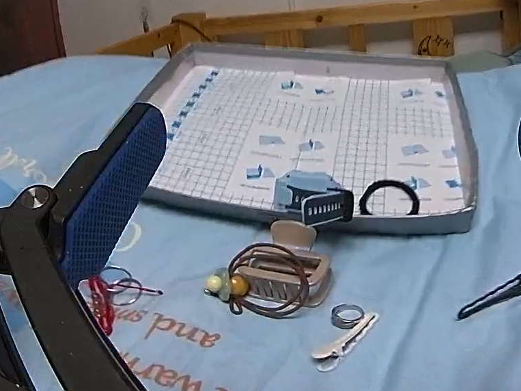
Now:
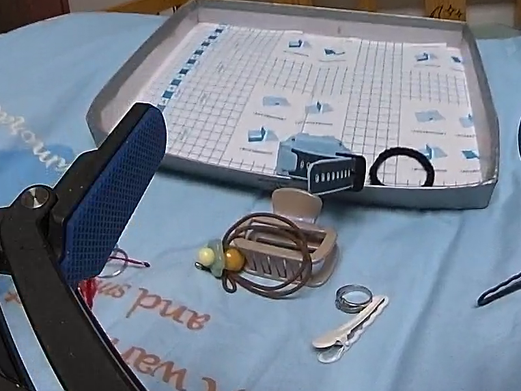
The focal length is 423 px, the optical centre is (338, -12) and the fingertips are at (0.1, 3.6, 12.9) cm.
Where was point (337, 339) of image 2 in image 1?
[333, 350]
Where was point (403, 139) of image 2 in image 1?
[390, 172]
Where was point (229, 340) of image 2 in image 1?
[237, 355]
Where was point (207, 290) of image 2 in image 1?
[216, 312]
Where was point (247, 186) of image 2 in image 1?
[248, 219]
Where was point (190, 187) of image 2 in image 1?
[196, 222]
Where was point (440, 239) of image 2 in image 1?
[425, 261]
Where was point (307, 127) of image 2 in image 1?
[301, 164]
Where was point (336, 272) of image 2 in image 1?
[331, 293]
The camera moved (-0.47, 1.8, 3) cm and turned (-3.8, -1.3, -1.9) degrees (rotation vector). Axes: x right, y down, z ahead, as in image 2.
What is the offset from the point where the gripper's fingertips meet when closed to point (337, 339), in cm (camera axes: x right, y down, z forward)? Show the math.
Match in image 1: (333, 350)
Lens distortion: too large to triangulate
Depth ≈ 16.1 cm
Right of the camera ≈ 0.0 cm
Down from the camera ≈ 18.1 cm
Offset = (right, down, depth) - fingertips = (0.0, 18.1, 16.1) - (0.1, 3.6, 12.9) = (-0.1, 14.5, 3.2) cm
Between the fingers? no
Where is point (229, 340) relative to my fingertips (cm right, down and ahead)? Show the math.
Match in image 1: (237, 355)
Lens distortion: too large to triangulate
Depth ≈ 15.7 cm
Right of the camera ≈ -5.7 cm
Down from the camera ≈ 18.4 cm
Offset = (right, down, depth) - fingertips = (-5.7, 18.4, 15.7) - (0.1, 3.6, 12.9) = (-5.8, 14.8, 2.8) cm
Between the fingers? no
